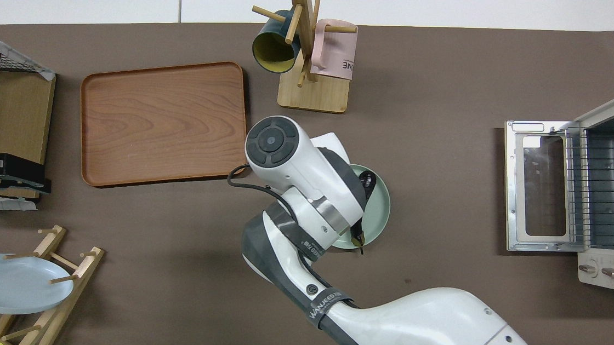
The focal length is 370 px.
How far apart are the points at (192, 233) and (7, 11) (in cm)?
69.9
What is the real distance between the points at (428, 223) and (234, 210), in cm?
44.3
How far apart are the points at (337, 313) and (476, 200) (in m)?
0.545
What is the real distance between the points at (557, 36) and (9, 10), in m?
1.306
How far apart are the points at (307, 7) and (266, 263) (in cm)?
40.0
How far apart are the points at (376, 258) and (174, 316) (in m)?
0.463
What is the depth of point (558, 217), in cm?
84.6
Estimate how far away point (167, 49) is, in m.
0.880
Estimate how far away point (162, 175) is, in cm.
84.5
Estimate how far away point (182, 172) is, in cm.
84.6
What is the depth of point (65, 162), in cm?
85.4
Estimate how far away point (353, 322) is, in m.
0.413
